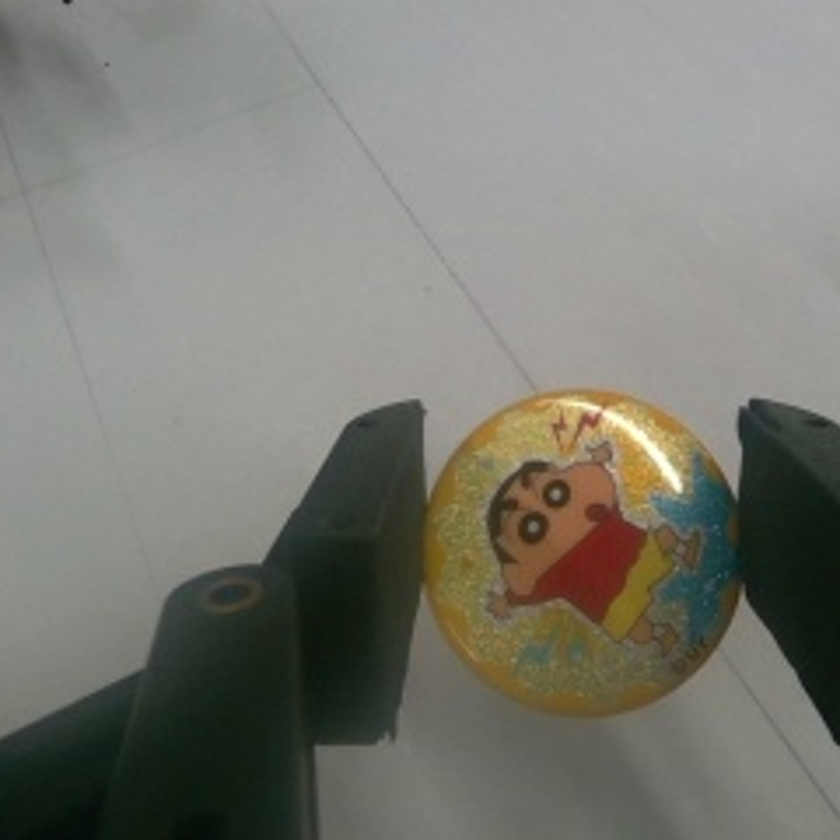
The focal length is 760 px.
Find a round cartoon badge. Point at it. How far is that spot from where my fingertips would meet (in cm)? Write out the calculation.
Where the fingertips would meet: pixel (577, 463), depth ≈ 11.2 cm
Round cartoon badge: pixel (582, 572), depth ≈ 8.5 cm
Forward = object depth - fingertip depth = 8.5 - 11.2 = -2.7 cm
Right of the fingertips ≈ -0.1 cm
Down from the fingertips ≈ 1.1 cm
Total distance = √(forward² + right² + down²) = √((-2.7)² + (-0.1)² + 1.1²) = 2.9 cm
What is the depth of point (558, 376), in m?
0.181
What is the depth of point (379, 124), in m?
0.229
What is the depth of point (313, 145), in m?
0.225
